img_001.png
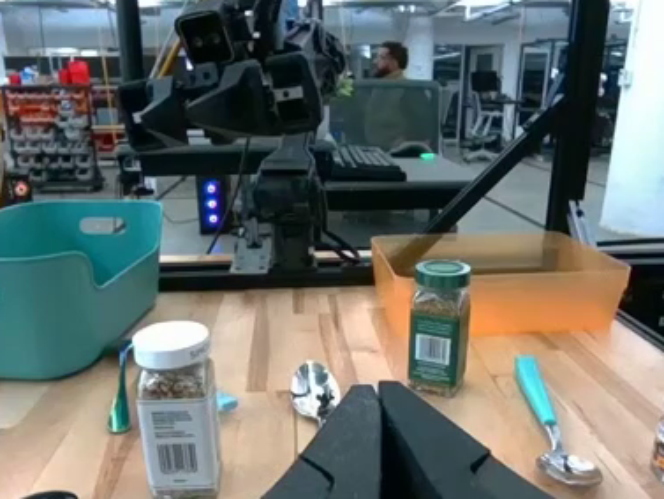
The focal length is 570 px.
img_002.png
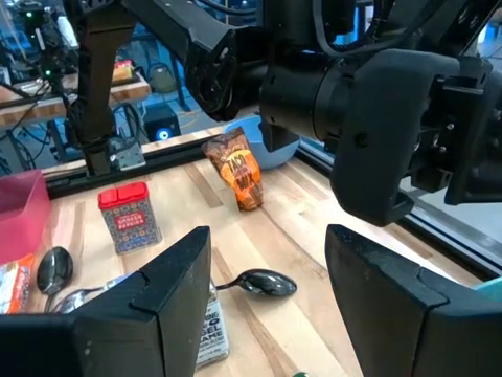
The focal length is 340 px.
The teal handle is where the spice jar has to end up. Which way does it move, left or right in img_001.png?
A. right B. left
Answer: A.
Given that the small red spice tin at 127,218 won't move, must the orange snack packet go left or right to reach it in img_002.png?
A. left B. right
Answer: A.
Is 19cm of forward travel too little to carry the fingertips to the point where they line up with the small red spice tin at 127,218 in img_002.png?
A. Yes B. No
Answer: A.
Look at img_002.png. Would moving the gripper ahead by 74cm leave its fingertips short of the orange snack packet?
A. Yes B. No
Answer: B.
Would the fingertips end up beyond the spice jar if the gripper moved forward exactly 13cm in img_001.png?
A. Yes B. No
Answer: B.
